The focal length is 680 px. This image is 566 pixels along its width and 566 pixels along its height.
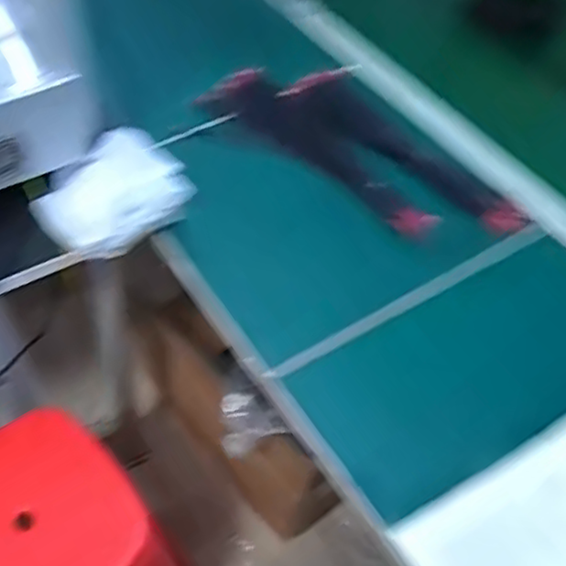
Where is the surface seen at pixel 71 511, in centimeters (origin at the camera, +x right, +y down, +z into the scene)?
(-28.0, 30.1, 86.9)

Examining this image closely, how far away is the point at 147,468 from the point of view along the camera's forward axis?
56.26 inches

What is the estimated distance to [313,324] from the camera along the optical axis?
81.8cm

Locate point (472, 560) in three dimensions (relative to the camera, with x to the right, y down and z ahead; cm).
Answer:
(15.7, 23.7, 61.3)

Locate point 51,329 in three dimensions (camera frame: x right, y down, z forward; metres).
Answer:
(-0.520, 0.104, 1.465)

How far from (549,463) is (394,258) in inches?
10.89

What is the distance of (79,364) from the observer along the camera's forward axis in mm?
1540

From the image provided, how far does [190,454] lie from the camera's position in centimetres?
142.6

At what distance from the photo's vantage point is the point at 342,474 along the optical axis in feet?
2.143

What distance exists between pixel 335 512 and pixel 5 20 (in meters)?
1.070

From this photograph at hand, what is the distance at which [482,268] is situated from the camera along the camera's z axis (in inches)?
31.84

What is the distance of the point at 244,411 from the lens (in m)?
1.030

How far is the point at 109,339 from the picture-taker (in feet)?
4.530

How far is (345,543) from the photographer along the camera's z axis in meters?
1.344

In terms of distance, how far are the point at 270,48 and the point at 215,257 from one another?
651 millimetres
